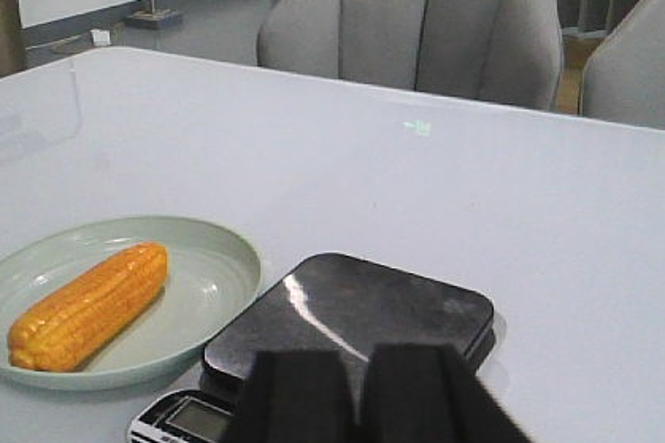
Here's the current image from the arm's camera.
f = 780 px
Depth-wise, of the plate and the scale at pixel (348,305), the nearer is the scale.
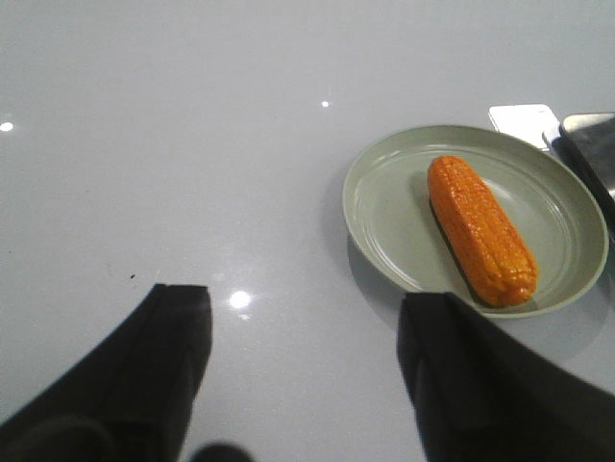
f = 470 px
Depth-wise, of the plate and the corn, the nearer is the corn.
